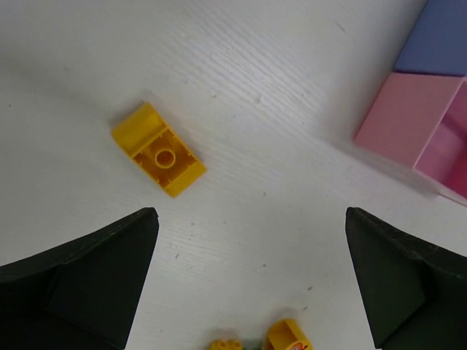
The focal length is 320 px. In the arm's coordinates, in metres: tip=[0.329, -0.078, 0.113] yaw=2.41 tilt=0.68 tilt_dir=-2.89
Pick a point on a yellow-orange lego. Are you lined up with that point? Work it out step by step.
Yellow-orange lego: pixel (144, 137)
Going straight down, the gripper lands at: (204, 167)
Error right in the image: about -0.036 m
Error up in the image: about 0.025 m
Image right, in the arm's axes = (cos(yaw), sin(yaw)) = (cos(2.41), sin(2.41)) = (-0.744, 0.668)
Image up, in the arm's axes = (-sin(yaw), cos(yaw)) = (-0.668, -0.744)
Move = error right * image right + error up * image up = -0.036 * (-0.744, 0.668) + 0.025 * (-0.668, -0.744) = (0.010, -0.043) m
Goal = tip + move = (0.329, -0.078) + (0.010, -0.043) = (0.339, -0.121) m
Distance to move = sqrt(0.010^2 + (-0.043)^2) = 0.044 m
Lined up (within 0.02 m)? 0.044 >= 0.02, so no
